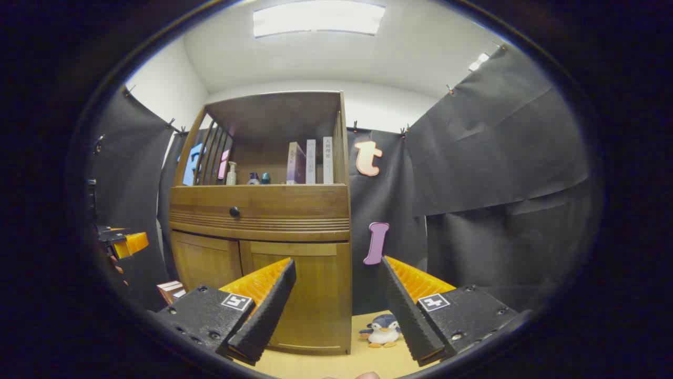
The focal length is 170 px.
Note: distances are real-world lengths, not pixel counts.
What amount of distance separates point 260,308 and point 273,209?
1.059 feet

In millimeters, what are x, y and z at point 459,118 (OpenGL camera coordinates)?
(657, 457, -644)

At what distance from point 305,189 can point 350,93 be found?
1514 millimetres

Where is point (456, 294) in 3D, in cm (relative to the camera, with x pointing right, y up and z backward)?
(6.7, -6.5, -6.1)

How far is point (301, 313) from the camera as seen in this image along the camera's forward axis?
1.074ft

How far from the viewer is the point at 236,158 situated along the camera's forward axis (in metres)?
0.744

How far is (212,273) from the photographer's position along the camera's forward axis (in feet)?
1.013

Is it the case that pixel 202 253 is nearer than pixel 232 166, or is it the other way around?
pixel 202 253

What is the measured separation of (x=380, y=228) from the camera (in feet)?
3.268

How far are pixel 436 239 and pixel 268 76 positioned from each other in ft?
7.505

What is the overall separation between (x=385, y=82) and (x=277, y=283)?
7.162 ft

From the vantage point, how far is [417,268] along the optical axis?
0.940 metres

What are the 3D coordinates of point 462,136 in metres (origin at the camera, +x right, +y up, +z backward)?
(0.628, 0.325, -0.632)

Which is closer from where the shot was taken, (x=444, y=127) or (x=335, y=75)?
(x=444, y=127)

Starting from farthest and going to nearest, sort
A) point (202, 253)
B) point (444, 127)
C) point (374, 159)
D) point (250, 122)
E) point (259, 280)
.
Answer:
point (374, 159)
point (444, 127)
point (250, 122)
point (202, 253)
point (259, 280)

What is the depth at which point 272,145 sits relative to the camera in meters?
0.799

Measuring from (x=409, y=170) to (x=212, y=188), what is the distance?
3.823 ft

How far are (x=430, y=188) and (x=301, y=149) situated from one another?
739 mm

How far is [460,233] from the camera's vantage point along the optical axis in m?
0.597

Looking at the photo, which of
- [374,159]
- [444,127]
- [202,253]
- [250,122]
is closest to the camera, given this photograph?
[202,253]

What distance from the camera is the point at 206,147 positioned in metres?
0.638

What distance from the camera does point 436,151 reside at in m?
0.832

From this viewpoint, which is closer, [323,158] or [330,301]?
[330,301]
